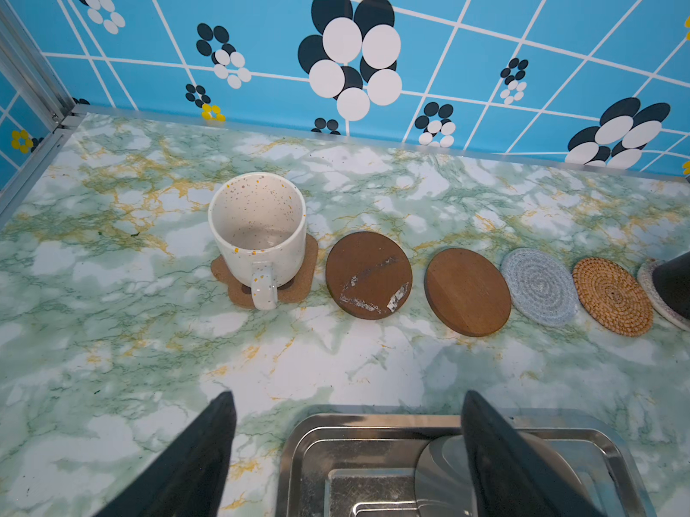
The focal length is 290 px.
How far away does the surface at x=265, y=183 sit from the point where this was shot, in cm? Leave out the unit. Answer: 30.1
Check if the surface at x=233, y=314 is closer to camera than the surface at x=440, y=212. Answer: yes
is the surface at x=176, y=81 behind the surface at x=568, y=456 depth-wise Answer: yes
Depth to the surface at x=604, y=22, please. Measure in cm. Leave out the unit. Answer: 37.3
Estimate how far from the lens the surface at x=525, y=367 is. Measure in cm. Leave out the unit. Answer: 34.1
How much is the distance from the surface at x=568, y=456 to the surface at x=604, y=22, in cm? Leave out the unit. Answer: 51.0
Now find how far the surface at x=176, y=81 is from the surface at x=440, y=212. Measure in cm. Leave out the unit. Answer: 45.4
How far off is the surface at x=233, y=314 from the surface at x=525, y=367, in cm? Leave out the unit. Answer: 33.8
